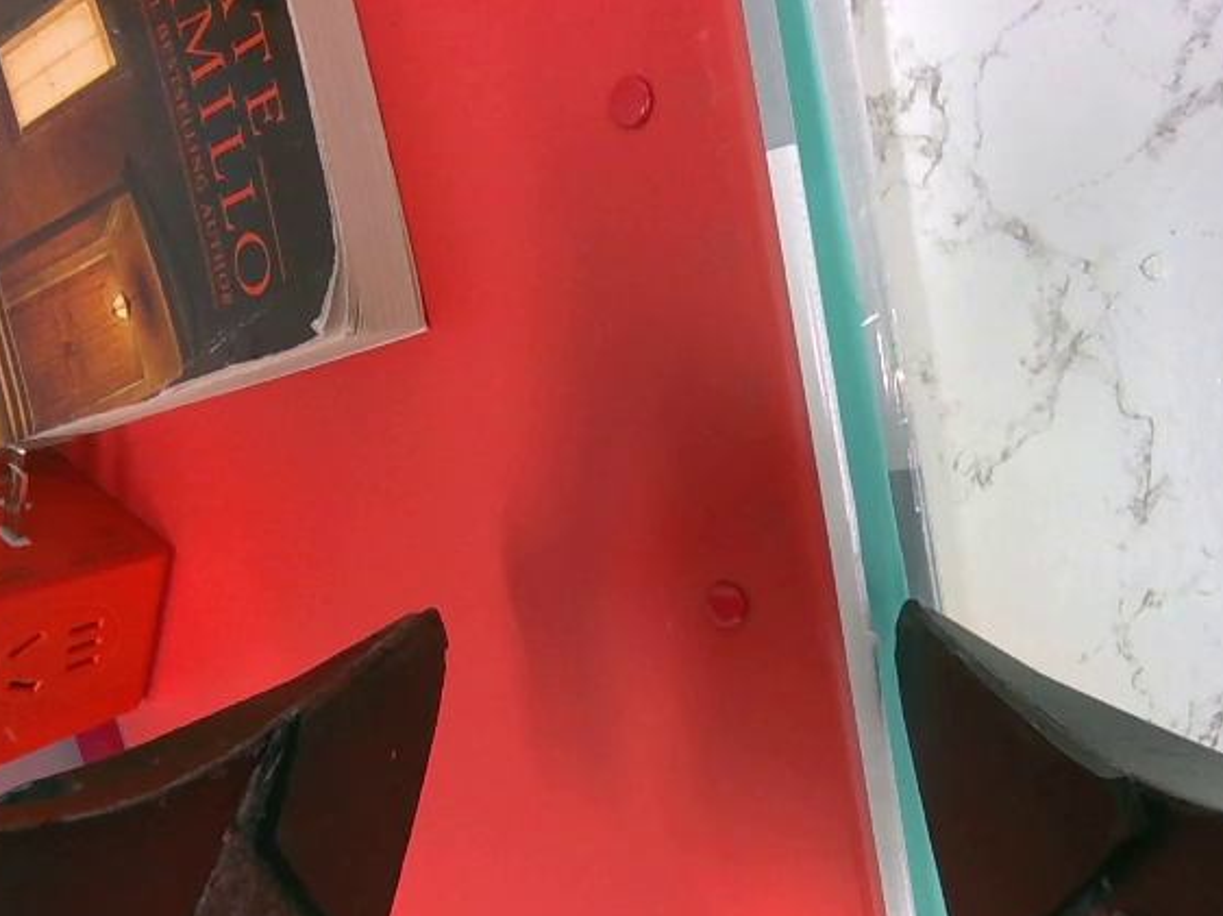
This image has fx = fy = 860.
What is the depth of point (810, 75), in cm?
13.5
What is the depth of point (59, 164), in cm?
19.2
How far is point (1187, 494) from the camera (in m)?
0.168
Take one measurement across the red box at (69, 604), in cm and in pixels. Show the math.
Physical size ≈ 7.6 cm
Edges: (69, 466), (69, 736)
Size in pixels = 736 - 466 = 270 px
